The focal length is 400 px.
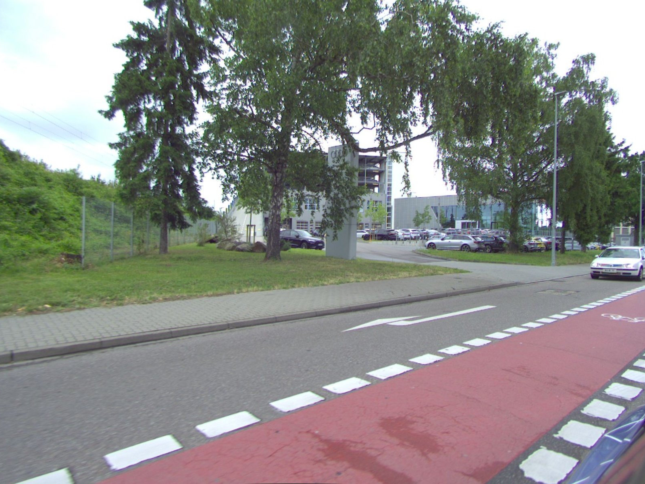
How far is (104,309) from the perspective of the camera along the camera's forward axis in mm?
7020

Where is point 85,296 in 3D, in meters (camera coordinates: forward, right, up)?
(7.87, -4.83, -1.07)

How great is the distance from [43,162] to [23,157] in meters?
2.02

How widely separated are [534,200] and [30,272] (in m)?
28.6

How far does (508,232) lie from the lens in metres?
31.5

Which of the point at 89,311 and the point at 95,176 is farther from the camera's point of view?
the point at 95,176

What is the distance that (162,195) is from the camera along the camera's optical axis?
625 inches

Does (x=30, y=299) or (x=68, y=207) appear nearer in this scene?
(x=30, y=299)

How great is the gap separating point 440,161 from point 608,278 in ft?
58.5

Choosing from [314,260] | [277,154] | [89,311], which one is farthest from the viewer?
[314,260]

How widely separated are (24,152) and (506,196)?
1305 inches

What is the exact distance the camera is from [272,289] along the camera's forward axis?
10.3 m

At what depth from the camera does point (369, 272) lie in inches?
584

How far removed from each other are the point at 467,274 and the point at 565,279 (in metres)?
4.60

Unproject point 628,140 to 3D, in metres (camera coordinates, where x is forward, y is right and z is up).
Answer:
(38.24, 27.72, 8.88)

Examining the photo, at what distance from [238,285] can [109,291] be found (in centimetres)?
315

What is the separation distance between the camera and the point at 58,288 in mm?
8254

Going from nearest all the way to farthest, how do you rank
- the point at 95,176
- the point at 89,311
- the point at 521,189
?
the point at 89,311 < the point at 521,189 < the point at 95,176

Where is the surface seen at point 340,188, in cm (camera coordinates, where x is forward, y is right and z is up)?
(1772, 78, 228)

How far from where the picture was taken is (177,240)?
1050 inches

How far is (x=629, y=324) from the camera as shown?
773 cm

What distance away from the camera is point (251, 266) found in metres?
14.6

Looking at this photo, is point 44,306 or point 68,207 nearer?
point 44,306
